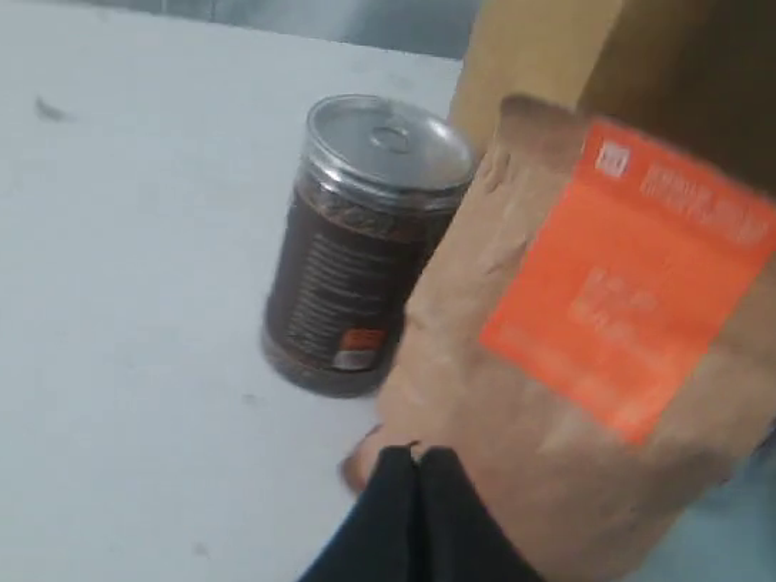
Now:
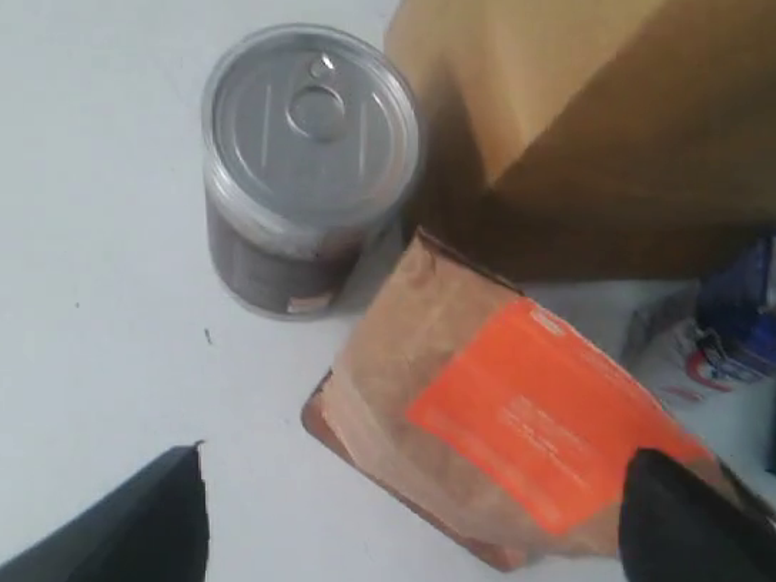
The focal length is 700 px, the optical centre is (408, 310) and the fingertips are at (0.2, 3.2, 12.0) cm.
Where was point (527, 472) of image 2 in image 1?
[605, 373]
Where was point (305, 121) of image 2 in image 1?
[384, 142]
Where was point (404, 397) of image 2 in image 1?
[481, 314]
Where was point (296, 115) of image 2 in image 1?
[377, 138]
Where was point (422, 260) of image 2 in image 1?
[498, 158]
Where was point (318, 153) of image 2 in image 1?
[396, 158]
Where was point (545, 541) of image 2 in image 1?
[625, 458]
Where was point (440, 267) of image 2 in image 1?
[513, 160]
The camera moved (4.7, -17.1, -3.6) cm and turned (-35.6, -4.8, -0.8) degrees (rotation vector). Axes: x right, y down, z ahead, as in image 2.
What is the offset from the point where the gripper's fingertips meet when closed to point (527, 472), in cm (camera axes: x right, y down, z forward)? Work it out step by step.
Match in image 1: (605, 373)
Lens distortion: small
Without the rotation = (605, 373) rotated by (35.6, 4.8, 0.8) degrees = (711, -103)
Disparity in y = -103 − 472 = -575 px
Pixels from centre = -103 − 310 = -413 px
Depth = (focal length × move down − pixels from centre × move ahead) ÷ disparity = (700 × (-17.1) − (-413) × (-3.6)) ÷ (-575) = (-11970 − 1486.8) ÷ (-575) = -13456.8 ÷ (-575) = 23.4 cm
Right of the camera = (x − centre x) × depth ÷ focal length = (527 − 408) × 23.4 ÷ 700 = 4.0 cm
Down from the camera = (y − centre y) × depth ÷ focal length = (472 − 310) × 23.4 ÷ 700 = 5.4 cm
From the fingertips = (right, down, depth) − fingertips = (4.0, 5.4, 23.4) − (0.2, 3.2, 12.0) = (3.8, 2.2, 11.4) cm
Would closing now pinch that exact spot? no
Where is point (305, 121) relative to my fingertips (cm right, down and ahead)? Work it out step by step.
Match in image 1: (384, 142)
Lens distortion: small
Without the rotation = (384, 142) rotated by (35.6, 4.8, 0.8) degrees = (455, -499)
Disparity in y = -499 − 121 = -620 px
Pixels from centre = -499 − 310 = -809 px
Depth = (focal length × move down − pixels from centre × move ahead) ÷ disparity = (700 × (-17.1) − (-809) × (-3.6)) ÷ (-620) = (-11970 − 2912.4) ÷ (-620) = -14882.4 ÷ (-620) = 24.0 cm
Right of the camera = (x − centre x) × depth ÷ focal length = (305 − 408) × 24.0 ÷ 700 = -3.5 cm
Down from the camera = (y − centre y) × depth ÷ focal length = (121 − 310) × 24.0 ÷ 700 = -6.5 cm
From the fingertips = (right, down, depth) − fingertips = (-3.5, -6.5, 24.0) − (0.2, 3.2, 12.0) = (-3.7, -9.7, 12.0) cm
Would closing now pinch that exact spot? no
